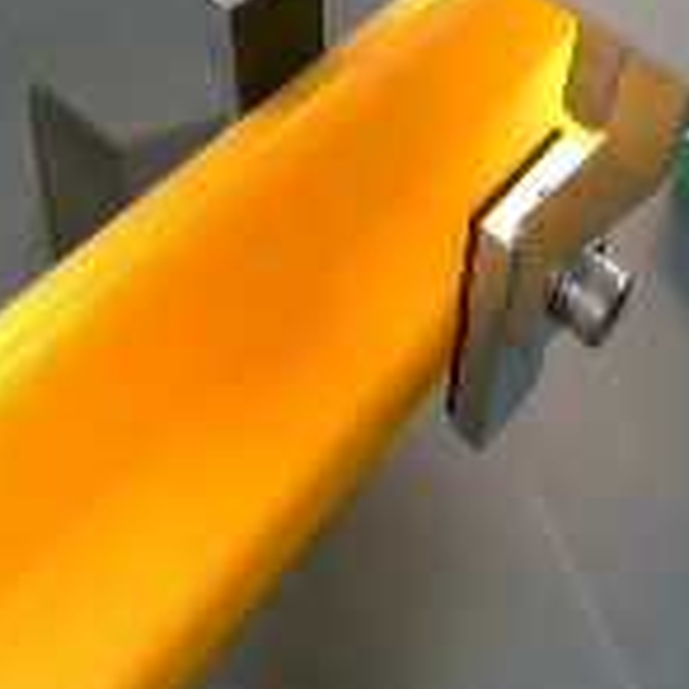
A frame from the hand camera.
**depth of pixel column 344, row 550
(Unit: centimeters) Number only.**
22.8

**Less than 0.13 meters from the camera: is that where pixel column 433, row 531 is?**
no

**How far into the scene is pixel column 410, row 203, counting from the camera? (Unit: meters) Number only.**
0.153

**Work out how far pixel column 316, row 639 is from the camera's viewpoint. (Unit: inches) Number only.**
8.4

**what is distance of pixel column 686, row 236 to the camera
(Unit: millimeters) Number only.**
303

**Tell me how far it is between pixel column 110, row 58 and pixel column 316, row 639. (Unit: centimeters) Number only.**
25.3

